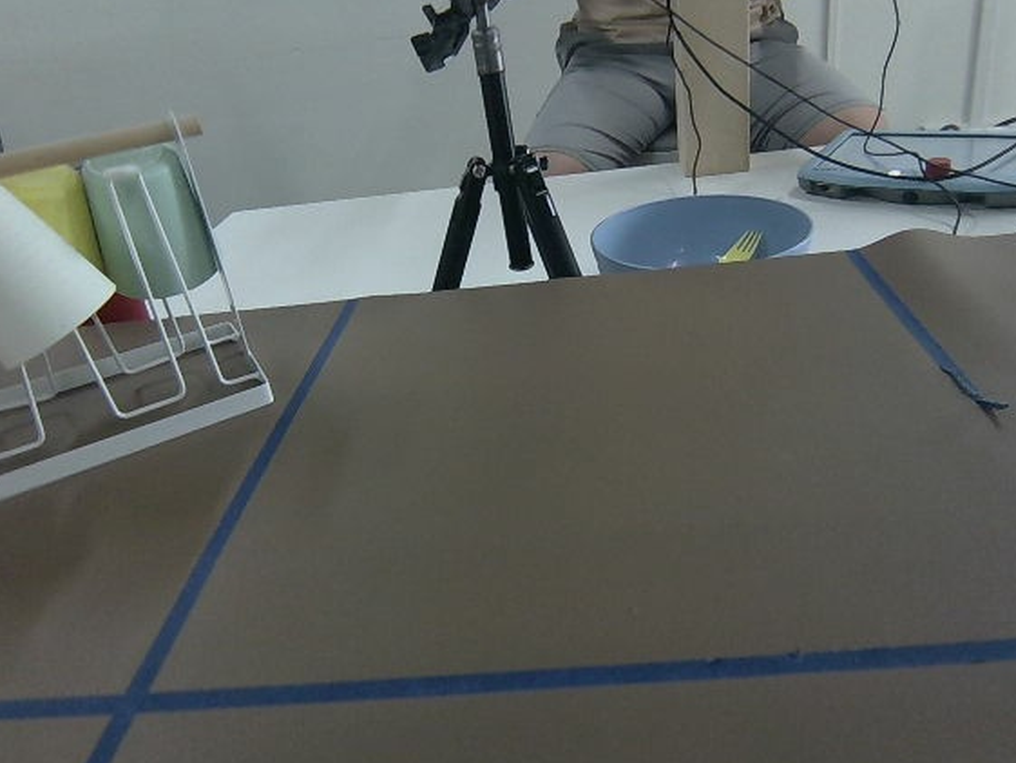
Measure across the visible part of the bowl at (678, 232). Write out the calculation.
Physical size ≈ 19.5 cm
Edge pixels: (591, 241), (809, 219)
Size in pixels = sqrt((809 - 591)^2 + (241 - 219)^2) = 219 px
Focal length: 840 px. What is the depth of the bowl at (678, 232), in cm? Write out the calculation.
Distance = focal length * physical size / size in pixels = 840 * 19.5 / 219 = 74.8 cm
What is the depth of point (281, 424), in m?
0.52
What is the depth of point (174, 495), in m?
0.47
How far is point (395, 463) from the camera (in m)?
0.47
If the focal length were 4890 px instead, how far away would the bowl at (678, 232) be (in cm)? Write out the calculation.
Distance = focal length * physical size / size in pixels = 4890 * 19.5 / 219 = 435.4 cm
